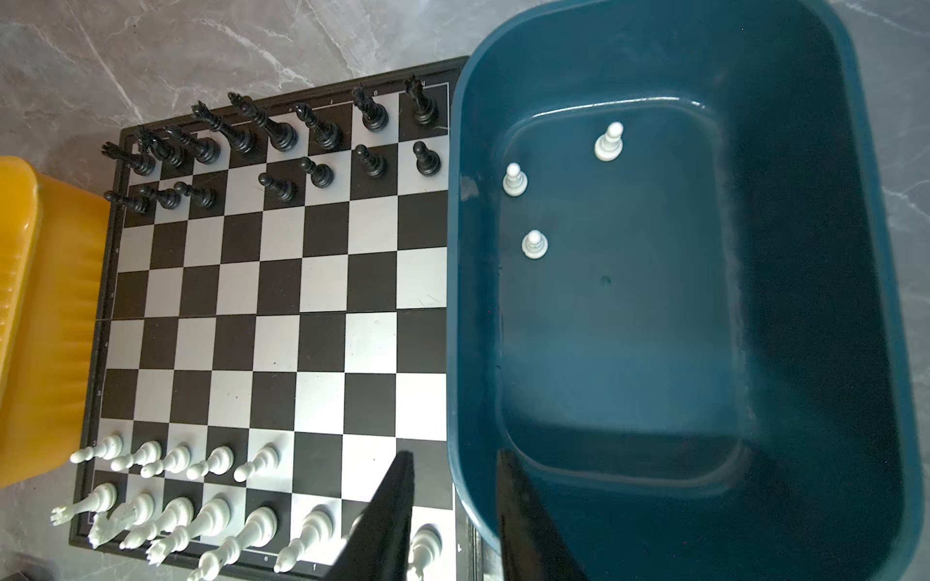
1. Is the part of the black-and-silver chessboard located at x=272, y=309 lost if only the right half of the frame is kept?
Yes
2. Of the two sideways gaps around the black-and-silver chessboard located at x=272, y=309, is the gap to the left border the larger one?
No
